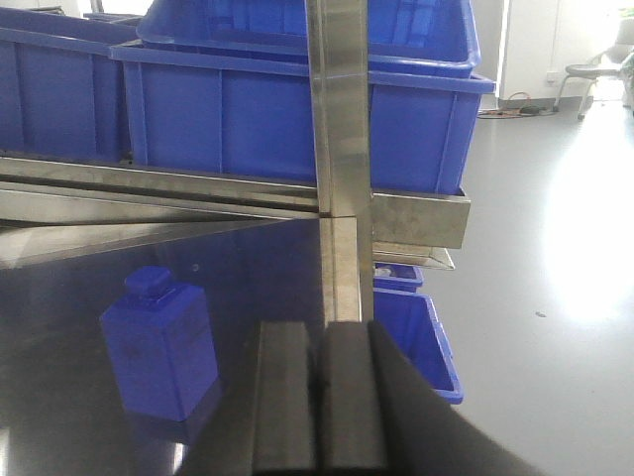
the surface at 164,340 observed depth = 28 cm
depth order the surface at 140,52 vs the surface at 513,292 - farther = the surface at 513,292
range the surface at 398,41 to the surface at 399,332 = 64 cm
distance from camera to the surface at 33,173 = 64 cm
